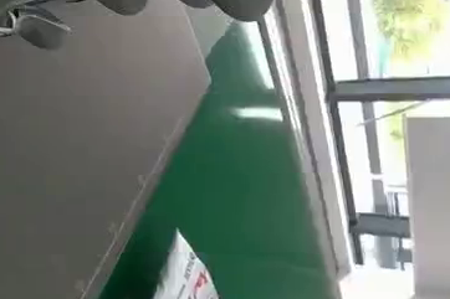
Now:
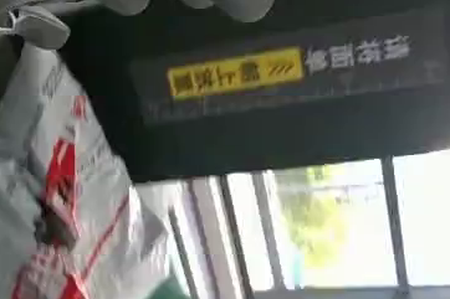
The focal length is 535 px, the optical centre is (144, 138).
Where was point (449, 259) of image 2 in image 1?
out of view
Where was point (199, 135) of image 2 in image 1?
out of view
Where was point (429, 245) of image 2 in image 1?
out of view
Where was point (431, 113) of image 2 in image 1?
out of view
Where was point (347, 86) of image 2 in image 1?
out of view
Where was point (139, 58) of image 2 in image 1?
out of view
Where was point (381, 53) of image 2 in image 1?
out of view
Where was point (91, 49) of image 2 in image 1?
out of view
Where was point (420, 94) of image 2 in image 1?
out of view
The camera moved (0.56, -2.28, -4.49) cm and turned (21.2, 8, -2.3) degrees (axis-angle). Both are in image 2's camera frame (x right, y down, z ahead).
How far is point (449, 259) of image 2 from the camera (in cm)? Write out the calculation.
In image 1: out of view, so can't triangulate
Depth ≈ 213.3 cm
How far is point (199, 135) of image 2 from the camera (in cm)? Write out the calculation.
In image 1: out of view, so can't triangulate
Depth ≈ 41.1 cm
